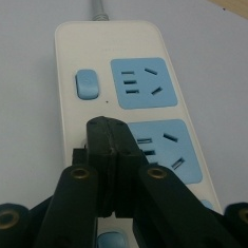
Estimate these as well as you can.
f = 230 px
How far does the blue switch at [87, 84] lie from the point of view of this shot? Maybe 12.3 cm.
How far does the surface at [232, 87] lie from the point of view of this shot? Maybe 19.2 cm.
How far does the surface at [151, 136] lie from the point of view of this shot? Maybe 12.1 cm.
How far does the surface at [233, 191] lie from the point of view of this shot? Maybe 15.4 cm.
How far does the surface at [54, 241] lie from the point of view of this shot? Maybe 4.7 cm.
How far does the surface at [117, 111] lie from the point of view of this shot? Maybe 12.3 cm.
